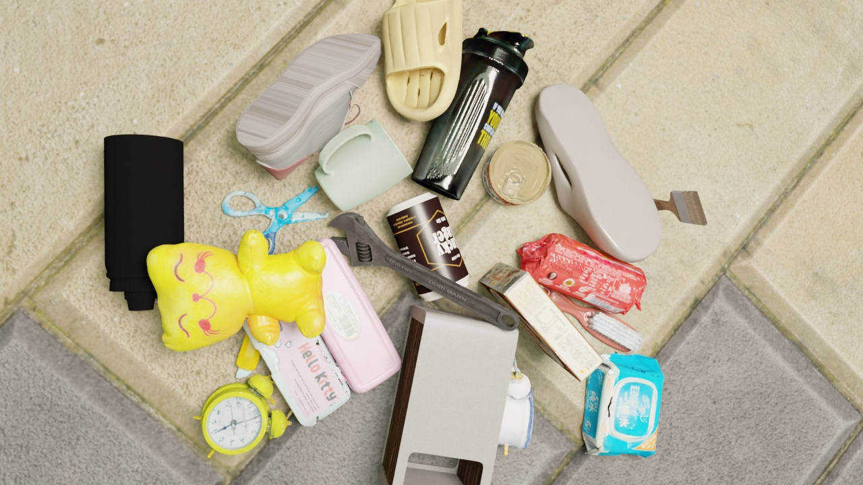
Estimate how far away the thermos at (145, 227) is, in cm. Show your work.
Opposite edges: (144, 134), (144, 310)
Physical size parallel to the image plane: about 20.7 cm
Size in the image = 310 - 134 = 176 px
Focal length: about 620 px
Depth = focal length * physical size / size in the image = 620 * 20.7 / 176 = 72.9 cm
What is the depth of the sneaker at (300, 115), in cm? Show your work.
Opposite edges: (378, 37), (256, 160)
Physical size parallel to the image plane: about 21.8 cm
Size in the image = sqrt((378 - 256)^2 + (160 - 37)^2) = 173 px
Depth = focal length * physical size / size in the image = 620 * 21.8 / 173 = 78.1 cm
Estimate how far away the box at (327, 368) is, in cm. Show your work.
Opposite edges: (320, 240), (397, 371)
Physical size parallel to the image plane: about 19.1 cm
Size in the image = sqrt((397 - 320)^2 + (371 - 240)^2) = 152 px
Depth = focal length * physical size / size in the image = 620 * 19.1 / 152 = 77.9 cm
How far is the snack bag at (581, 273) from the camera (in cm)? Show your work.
Opposite edges: (517, 248), (640, 301)
Physical size parallel to the image plane: about 18.0 cm
Size in the image = sqrt((640 - 517)^2 + (301 - 248)^2) = 134 px
Depth = focal length * physical size / size in the image = 620 * 18.0 / 134 = 83.3 cm
